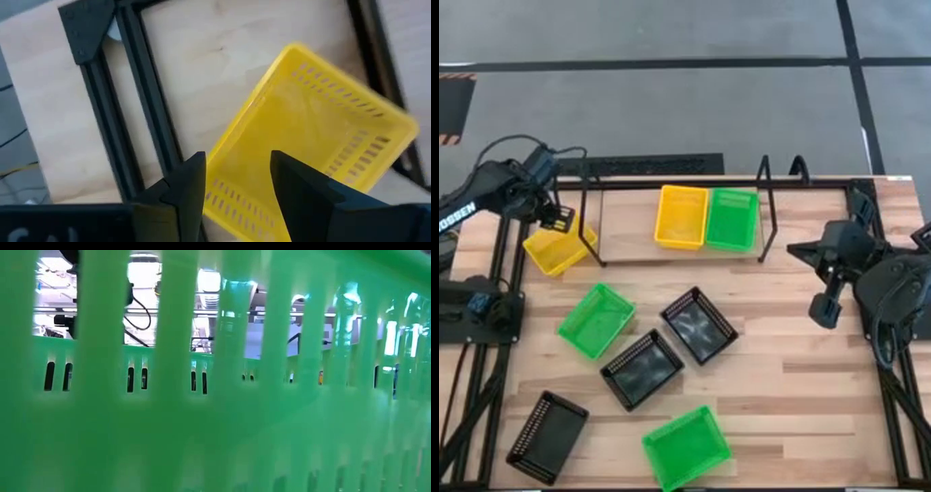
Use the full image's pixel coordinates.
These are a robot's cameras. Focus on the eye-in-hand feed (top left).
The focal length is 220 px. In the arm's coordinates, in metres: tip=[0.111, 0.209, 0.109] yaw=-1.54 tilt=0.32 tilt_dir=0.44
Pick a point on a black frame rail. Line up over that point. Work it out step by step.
Black frame rail: at (111, 135)
Where the gripper would land: (242, 135)
Offset right in the image ≈ -0.140 m
Offset up in the image ≈ 0.000 m
Image right, in the arm's axes = (cos(yaw), sin(yaw)) = (cos(-1.54), sin(-1.54)) = (0.031, -1.000)
Image up, in the arm's axes = (-sin(yaw), cos(yaw)) = (1.000, 0.031)
Move = offset right * image right + offset up * image up = -0.140 * (0.031, -1.000) + 0.000 * (1.000, 0.031) = (-0.004, 0.140) m
Goal = tip + move = (0.111, 0.209) + (-0.004, 0.140) = (0.107, 0.349) m
Length of the move = sqrt((-0.004)^2 + 0.140^2) = 0.140 m
Lined up before moving (within 0.02 m)? 0.140 >= 0.02, so no
